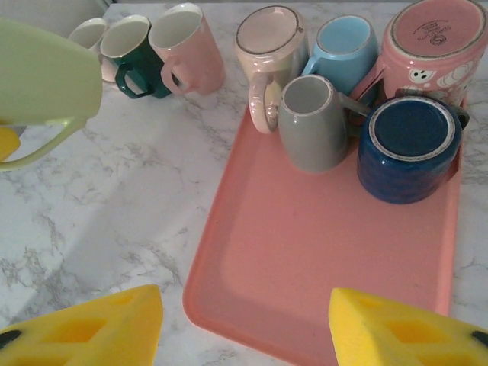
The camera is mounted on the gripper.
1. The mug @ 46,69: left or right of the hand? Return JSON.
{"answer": "left"}
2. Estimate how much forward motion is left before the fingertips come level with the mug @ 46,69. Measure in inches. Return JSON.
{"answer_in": 7.0}
